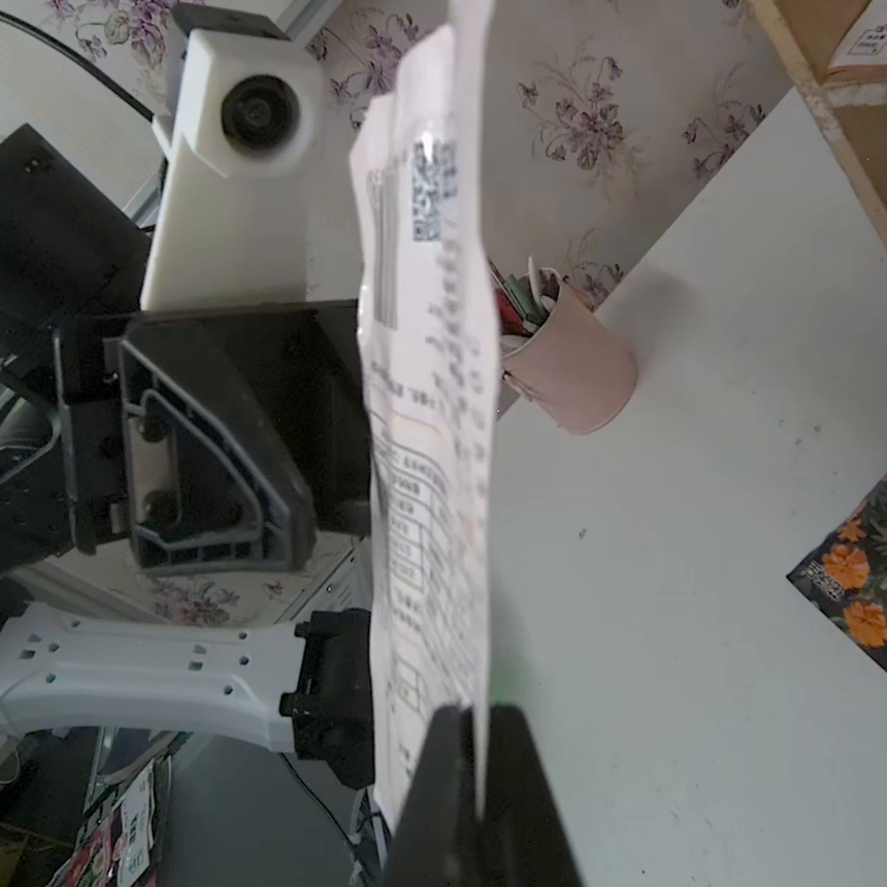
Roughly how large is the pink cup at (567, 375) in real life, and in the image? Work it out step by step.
Actual span ≈ 8.4 cm
Edges: (541, 407), (607, 329)
Span in the image = √((607 − 541)² + (407 − 329)²) = 102 px
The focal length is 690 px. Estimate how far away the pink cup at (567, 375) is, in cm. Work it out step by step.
Depth = focal length × actual span ÷ span in the image = 690 × 8.4 ÷ 102 = 56.8 cm
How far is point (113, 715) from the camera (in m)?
0.443
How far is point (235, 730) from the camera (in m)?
0.448
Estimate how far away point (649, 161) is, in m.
0.767
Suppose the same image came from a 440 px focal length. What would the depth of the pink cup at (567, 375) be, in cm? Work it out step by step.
Depth = focal length × actual span ÷ span in the image = 440 × 8.4 ÷ 102 = 36.2 cm
